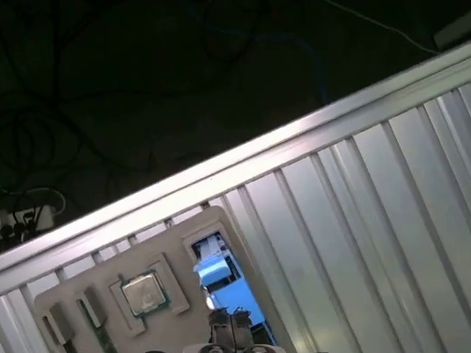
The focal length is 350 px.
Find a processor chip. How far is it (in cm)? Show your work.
Position in the image: (143, 294)
Edges: (136, 277), (151, 310)
Span in the image = √((151 − 136)² + (310 − 277)²) = 36 px
True span ≈ 3.4 cm
Distance from the camera = focal length × true span / span in the image = 350 × 3.4 / 36 = 33.1 cm
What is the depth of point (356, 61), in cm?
117.9
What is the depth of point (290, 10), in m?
1.165
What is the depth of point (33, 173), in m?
1.155
